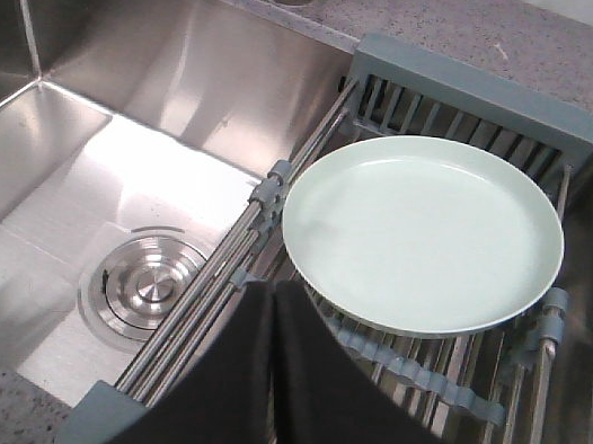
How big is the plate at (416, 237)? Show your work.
Physical span ≈ 16.6 cm
Endpoints: (284, 237), (563, 237)
Apparent span = 563 - 284 = 279 px
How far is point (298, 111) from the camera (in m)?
0.527
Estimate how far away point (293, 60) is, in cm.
48.9
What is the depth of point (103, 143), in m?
0.627
